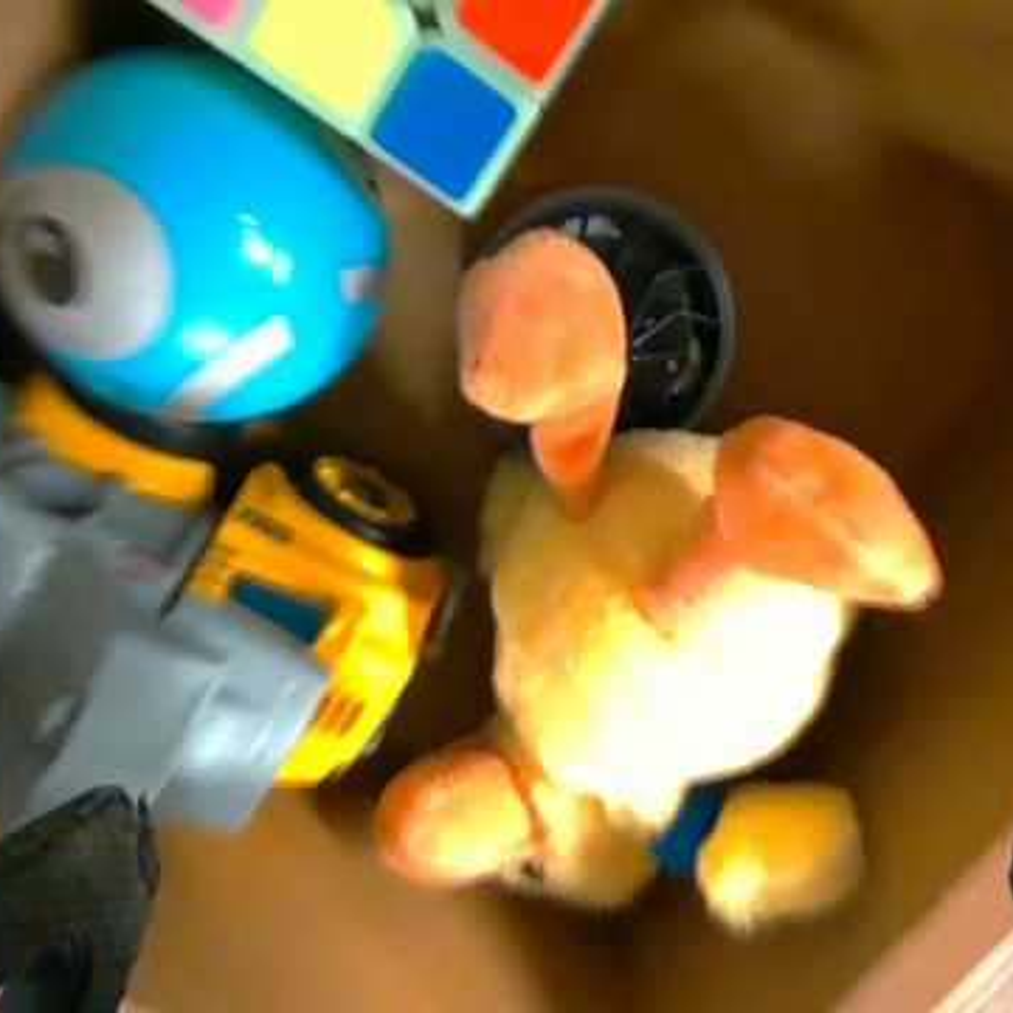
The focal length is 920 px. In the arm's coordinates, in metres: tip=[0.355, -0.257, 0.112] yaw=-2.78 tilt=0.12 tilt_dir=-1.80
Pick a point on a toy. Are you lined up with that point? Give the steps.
Toy: at (690, 550)
Where the gripper would land: (561, 570)
Offset right in the image ≈ 0.020 m
Offset up in the image ≈ 0.008 m
Image right, in the arm's axes = (cos(yaw), sin(yaw)) = (cos(-2.78), sin(-2.78)) = (-0.935, -0.354)
Image up, in the arm's axes = (-sin(yaw), cos(yaw)) = (0.354, -0.935)
Move = offset right × image right + offset up × image up = 0.020 × (-0.935, -0.354) + 0.008 × (0.354, -0.935) = (-0.016, -0.015) m
New position = tip + move = (0.355, -0.257) + (-0.016, -0.015) = (0.339, -0.272) m
Length of the move = √((-0.016)² + (-0.015)²) = 0.022 m
Lined up (within 0.02 m)? 0.022 ≥ 0.02, so no
